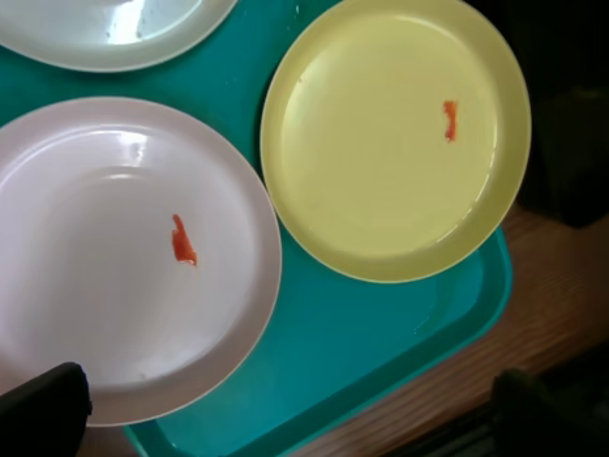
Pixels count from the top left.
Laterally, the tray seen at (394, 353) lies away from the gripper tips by 8.2 cm to the right.
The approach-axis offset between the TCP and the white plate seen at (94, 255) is 14.7 cm.
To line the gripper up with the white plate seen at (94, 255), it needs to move 11.4 cm to the left.
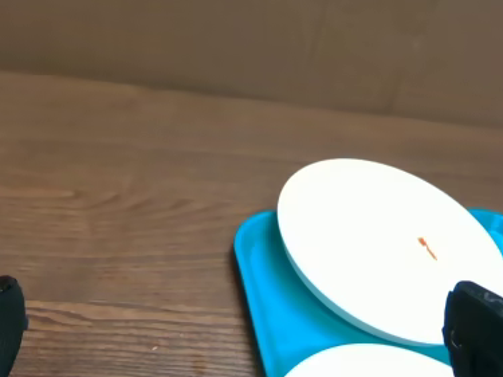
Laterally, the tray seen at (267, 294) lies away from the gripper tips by 2.4 cm to the right.
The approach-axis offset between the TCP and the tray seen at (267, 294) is 16.4 cm.
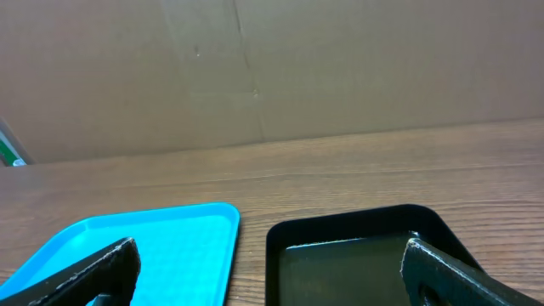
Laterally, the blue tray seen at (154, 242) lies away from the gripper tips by 16.8 cm to the left.
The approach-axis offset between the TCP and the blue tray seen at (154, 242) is 23.2 cm.
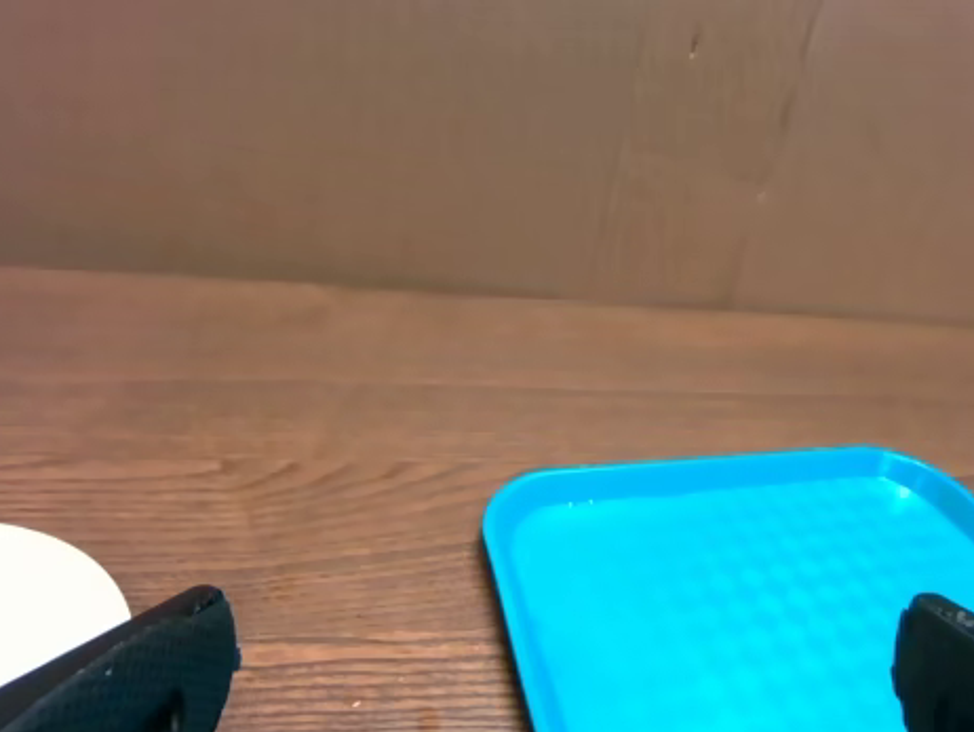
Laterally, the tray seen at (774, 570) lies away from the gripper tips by 10.9 cm to the right.
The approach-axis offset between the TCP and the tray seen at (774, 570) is 20.5 cm.
